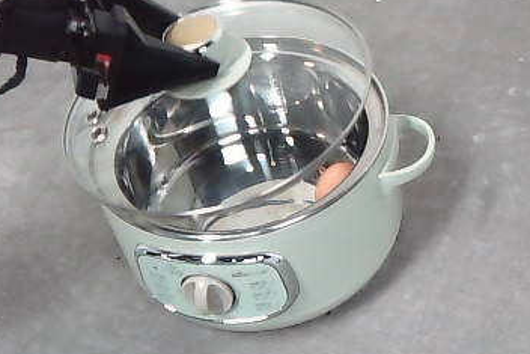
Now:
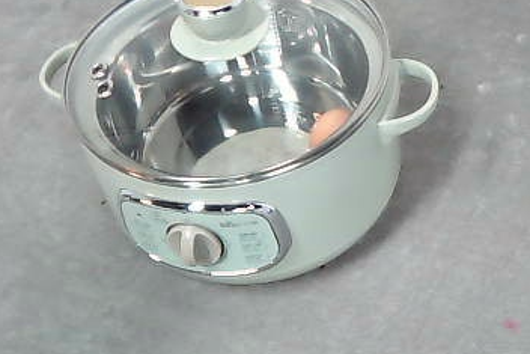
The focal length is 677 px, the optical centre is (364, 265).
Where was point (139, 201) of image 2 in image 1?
[155, 254]
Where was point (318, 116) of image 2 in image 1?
[323, 170]
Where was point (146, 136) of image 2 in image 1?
[161, 193]
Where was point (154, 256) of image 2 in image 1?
[169, 307]
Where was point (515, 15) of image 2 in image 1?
[506, 69]
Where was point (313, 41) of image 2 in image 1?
[317, 99]
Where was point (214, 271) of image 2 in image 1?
[226, 319]
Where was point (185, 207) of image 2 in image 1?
[199, 259]
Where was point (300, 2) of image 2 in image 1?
[302, 65]
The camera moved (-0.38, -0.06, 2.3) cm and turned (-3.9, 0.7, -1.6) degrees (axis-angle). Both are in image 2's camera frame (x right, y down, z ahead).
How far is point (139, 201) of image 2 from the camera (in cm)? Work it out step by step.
Match in image 1: (155, 254)
Lens distortion: small
With the camera's turn undone = (155, 254) rotated by (3.9, -0.7, 1.6) degrees = (146, 202)
Parallax in x = 146 - 139 = 7 px, too small to triangulate
Estimated depth: about 46.6 cm
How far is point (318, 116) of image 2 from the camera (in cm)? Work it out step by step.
Match in image 1: (323, 170)
Lens distortion: small
With the camera's turn undone = (323, 170) rotated by (3.9, -0.7, 1.6) degrees = (317, 121)
Parallax in y = 121 - 116 = 5 px, too small to triangulate
Estimated depth: about 60.5 cm
